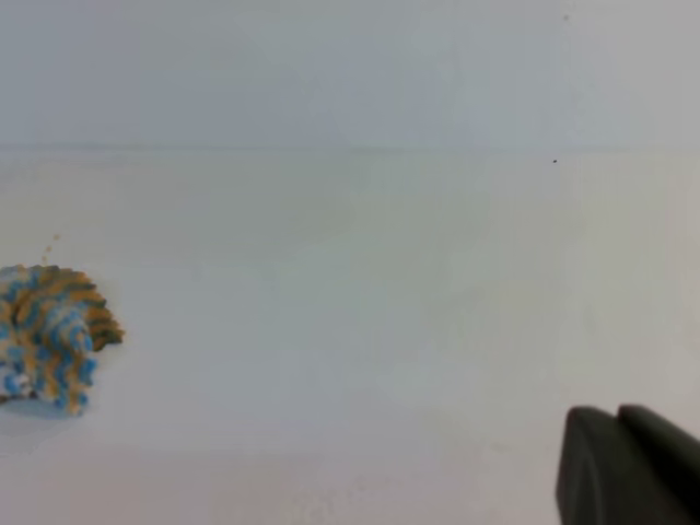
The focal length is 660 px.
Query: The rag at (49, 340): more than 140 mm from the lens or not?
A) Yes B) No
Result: A
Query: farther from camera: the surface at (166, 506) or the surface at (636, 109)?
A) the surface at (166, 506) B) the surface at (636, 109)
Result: B
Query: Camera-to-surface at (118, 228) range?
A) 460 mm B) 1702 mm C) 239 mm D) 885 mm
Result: A
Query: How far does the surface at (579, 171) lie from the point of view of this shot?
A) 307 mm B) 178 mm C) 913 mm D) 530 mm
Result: D
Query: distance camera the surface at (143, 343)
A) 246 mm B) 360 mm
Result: B
